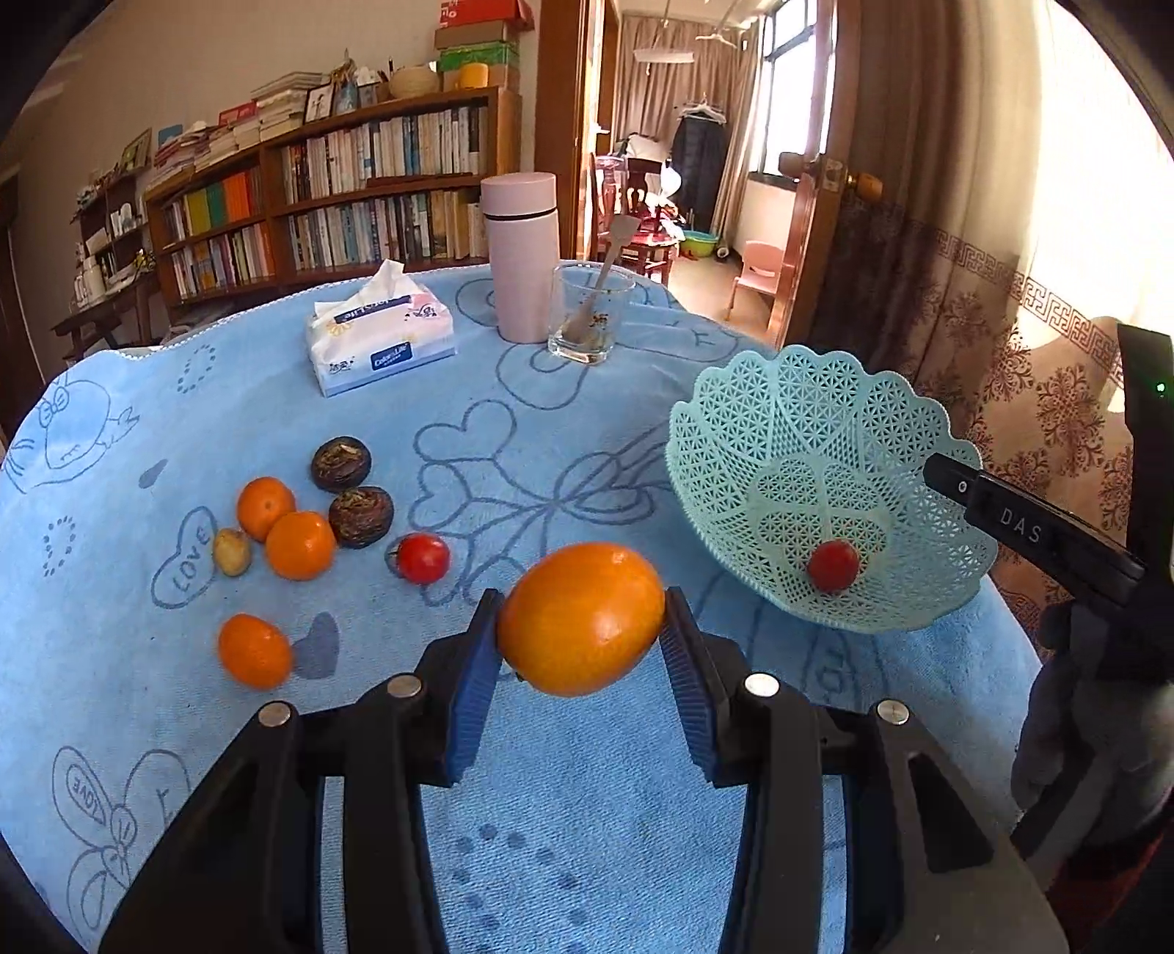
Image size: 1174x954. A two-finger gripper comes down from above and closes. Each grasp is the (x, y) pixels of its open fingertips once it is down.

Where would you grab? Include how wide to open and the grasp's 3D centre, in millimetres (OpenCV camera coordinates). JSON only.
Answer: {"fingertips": [[382, 579], [469, 549]], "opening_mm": 50, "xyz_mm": [-83, 42, 226]}

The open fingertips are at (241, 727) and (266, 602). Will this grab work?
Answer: Yes

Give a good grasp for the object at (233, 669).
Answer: [[237, 704], [295, 621]]

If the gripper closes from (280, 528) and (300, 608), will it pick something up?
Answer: No

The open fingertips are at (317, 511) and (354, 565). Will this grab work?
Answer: Yes

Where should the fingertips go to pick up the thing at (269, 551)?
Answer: [[325, 509], [356, 558]]

